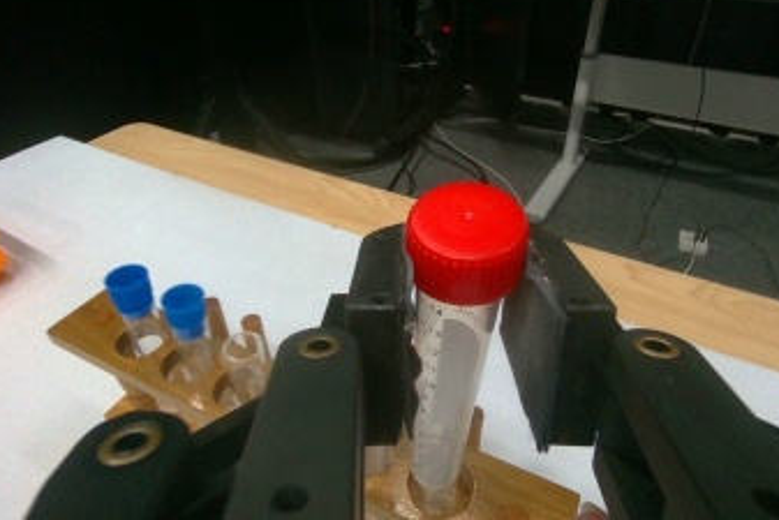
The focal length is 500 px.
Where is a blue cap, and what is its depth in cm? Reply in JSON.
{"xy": [128, 280], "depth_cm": 20.5}
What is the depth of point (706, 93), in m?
1.422
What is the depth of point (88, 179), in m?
0.514
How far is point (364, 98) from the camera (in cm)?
160.8
